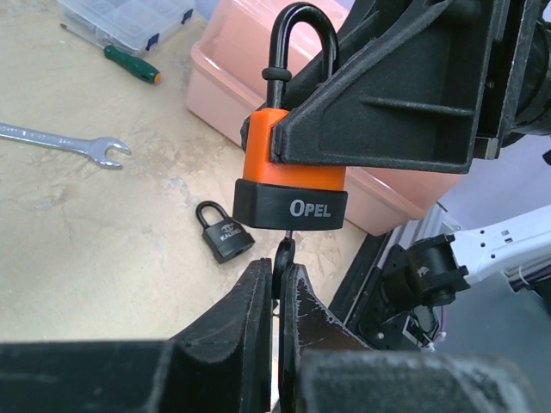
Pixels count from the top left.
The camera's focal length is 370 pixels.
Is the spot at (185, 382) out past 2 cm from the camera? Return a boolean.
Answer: True
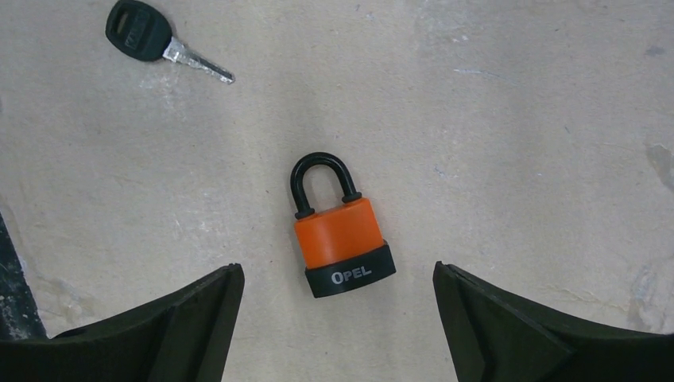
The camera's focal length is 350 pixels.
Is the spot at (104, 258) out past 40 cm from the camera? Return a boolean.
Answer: False
